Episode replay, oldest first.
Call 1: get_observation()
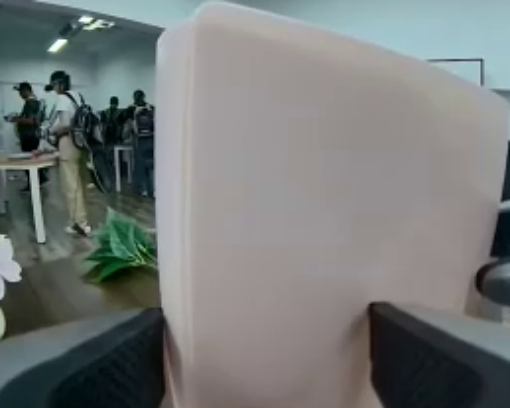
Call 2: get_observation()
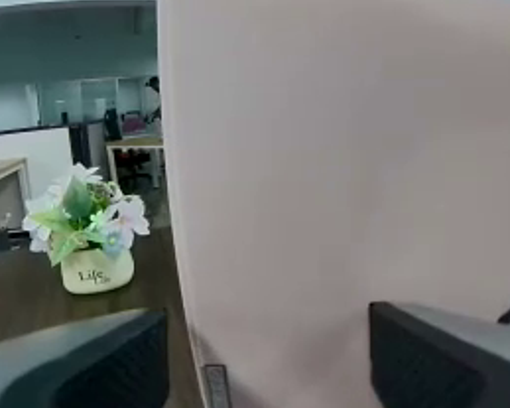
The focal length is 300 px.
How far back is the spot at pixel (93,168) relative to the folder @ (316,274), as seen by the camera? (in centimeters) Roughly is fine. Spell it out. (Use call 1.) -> Two hundred fifty centimetres.
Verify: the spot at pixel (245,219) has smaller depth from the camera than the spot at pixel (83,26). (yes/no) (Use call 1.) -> Yes.
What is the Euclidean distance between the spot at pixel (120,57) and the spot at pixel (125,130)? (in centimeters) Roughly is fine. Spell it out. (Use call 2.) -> One hundred thirty-nine centimetres.
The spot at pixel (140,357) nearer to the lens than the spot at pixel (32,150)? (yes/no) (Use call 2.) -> Yes.
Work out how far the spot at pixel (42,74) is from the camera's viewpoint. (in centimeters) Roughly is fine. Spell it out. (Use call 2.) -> Four hundred nine centimetres.
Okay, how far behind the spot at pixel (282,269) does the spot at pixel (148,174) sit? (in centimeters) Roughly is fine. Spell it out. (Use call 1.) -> Three hundred sixty-eight centimetres.
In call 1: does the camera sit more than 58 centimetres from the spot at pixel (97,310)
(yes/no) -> No.
